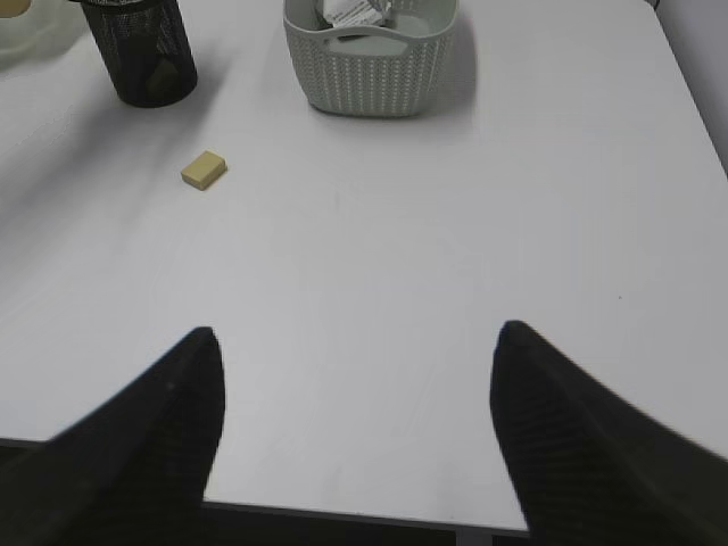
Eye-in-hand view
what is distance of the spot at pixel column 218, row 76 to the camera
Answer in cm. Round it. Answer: 56 centimetres
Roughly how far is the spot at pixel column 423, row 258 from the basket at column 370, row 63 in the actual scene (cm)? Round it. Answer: 17 centimetres
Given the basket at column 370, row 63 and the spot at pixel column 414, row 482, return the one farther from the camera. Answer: The basket at column 370, row 63
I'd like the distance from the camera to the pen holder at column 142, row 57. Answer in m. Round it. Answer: 0.50 metres
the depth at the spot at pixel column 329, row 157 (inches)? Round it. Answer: 19 inches
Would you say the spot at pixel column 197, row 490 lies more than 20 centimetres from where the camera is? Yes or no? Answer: No
